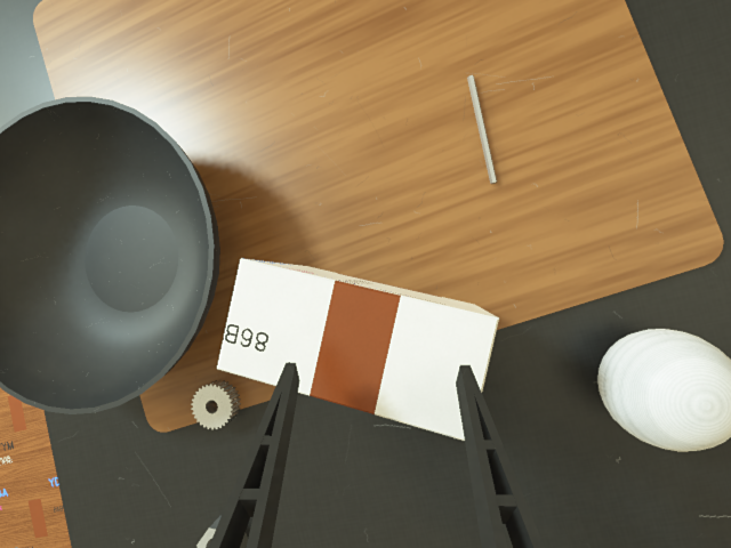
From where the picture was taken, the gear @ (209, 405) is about 250mm away.
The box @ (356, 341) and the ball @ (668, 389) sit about 136mm from each other.
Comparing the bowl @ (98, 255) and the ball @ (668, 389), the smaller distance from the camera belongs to the ball.
